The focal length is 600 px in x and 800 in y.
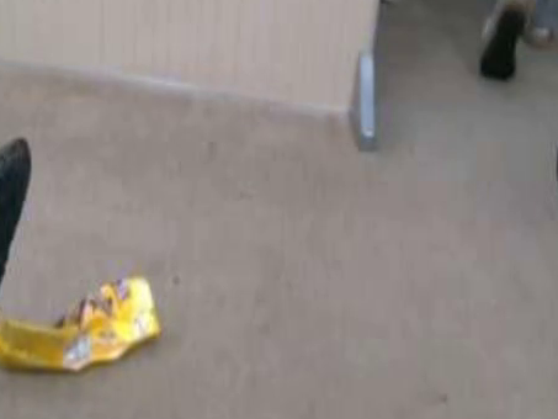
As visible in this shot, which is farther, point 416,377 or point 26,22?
point 26,22

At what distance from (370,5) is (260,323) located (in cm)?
66.8

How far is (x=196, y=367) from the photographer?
0.697 meters

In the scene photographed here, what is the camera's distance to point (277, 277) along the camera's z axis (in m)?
0.854

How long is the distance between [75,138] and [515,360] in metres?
0.763

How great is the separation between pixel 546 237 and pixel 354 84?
0.454m

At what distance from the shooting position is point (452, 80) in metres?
1.650

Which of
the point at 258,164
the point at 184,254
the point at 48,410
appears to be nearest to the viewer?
the point at 48,410

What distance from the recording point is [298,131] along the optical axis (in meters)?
1.229

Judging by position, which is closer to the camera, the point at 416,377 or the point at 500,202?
the point at 416,377

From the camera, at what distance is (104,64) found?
130.0cm

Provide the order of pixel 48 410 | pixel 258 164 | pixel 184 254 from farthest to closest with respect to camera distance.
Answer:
pixel 258 164, pixel 184 254, pixel 48 410

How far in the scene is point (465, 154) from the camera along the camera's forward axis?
127.7 cm

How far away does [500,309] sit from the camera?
2.853 feet

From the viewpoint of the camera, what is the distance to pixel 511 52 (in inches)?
68.18

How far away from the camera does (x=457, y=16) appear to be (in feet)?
7.241

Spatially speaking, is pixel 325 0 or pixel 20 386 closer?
pixel 20 386

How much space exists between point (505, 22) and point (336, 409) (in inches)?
51.66

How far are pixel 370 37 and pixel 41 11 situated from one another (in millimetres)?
710

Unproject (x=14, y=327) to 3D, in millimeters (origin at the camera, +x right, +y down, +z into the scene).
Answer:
(-279, 93, 622)

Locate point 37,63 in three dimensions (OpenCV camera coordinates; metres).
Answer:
(-0.541, -0.245, 1.297)

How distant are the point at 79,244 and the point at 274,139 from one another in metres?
0.459

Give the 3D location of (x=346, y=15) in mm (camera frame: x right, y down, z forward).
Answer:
(141, -306, 1250)
